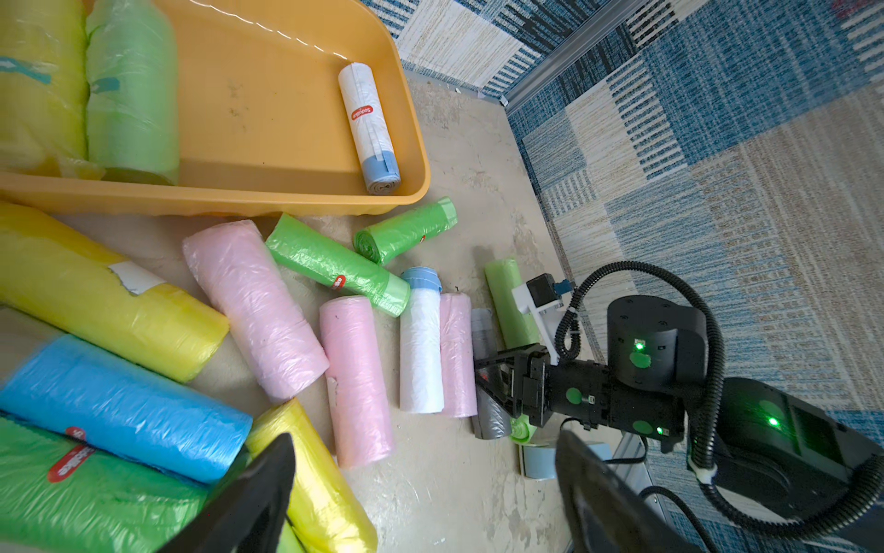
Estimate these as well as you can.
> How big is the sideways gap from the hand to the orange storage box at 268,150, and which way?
15.9 centimeters left
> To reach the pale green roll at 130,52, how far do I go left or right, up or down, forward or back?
20.9 centimeters left, 11.7 centimeters up and 19.6 centimeters forward
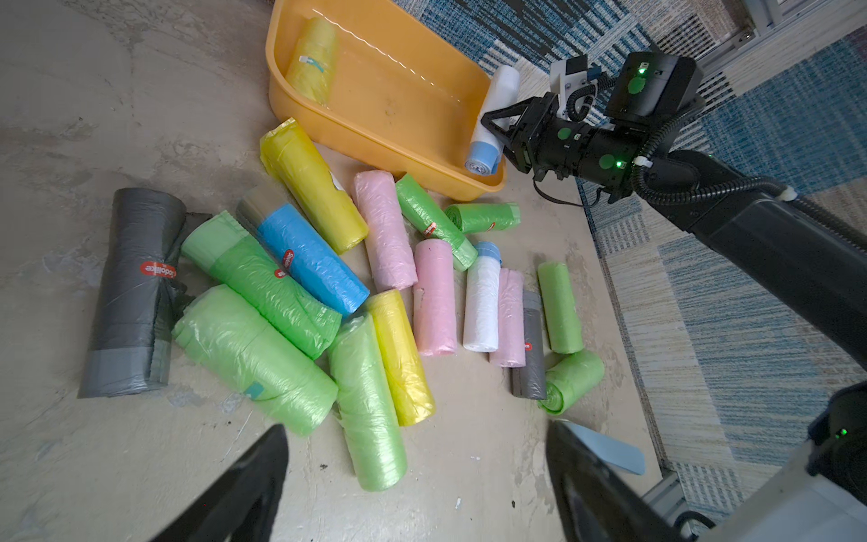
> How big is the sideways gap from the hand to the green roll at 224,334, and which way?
14.8 centimeters left
